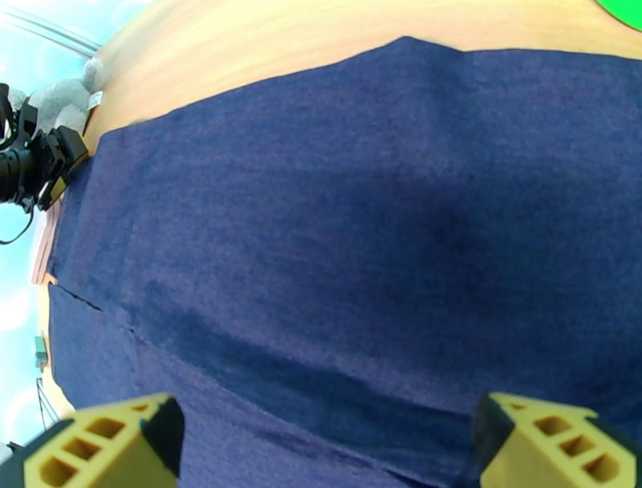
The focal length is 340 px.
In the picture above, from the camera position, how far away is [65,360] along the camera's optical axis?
32.9cm

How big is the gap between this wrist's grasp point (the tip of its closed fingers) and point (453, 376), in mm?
63

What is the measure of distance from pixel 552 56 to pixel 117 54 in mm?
569

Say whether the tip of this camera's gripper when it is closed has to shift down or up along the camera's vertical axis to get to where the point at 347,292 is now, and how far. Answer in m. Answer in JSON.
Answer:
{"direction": "up", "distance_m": 0.030}

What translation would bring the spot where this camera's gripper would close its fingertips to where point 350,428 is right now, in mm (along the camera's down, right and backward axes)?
(35, 7, -55)

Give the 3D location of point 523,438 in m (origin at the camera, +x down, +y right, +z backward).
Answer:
(0.046, 0.048, -0.063)

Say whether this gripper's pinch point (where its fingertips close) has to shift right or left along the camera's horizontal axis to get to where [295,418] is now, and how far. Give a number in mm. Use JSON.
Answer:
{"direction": "left", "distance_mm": 20}

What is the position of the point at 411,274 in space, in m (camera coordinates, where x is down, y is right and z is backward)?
(0.010, 0.035, -0.144)

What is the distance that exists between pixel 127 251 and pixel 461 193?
0.260 metres

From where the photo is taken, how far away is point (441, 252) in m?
0.139

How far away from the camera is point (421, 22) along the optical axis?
15.6 cm

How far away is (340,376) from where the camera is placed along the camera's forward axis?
152mm

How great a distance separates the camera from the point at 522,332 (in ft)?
0.388

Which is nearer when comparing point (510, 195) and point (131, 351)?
point (510, 195)

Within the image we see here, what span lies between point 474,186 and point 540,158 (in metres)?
0.035

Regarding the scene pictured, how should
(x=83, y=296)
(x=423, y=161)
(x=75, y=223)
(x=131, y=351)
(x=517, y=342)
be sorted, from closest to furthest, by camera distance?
1. (x=517, y=342)
2. (x=423, y=161)
3. (x=131, y=351)
4. (x=83, y=296)
5. (x=75, y=223)

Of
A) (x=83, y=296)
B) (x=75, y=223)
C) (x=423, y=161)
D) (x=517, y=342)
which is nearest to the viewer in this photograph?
(x=517, y=342)

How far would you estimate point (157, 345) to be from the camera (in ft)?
0.706

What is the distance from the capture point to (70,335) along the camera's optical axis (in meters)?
0.318

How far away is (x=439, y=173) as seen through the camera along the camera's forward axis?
0.144 metres

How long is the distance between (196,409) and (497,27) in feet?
0.975

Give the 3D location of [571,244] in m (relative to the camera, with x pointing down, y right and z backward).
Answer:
(-0.003, 0.101, -0.113)

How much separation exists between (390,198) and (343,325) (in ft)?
0.204

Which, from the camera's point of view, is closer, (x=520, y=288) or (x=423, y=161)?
(x=520, y=288)

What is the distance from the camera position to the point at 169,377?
208 mm

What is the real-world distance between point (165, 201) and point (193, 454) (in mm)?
189

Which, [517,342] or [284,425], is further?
[284,425]
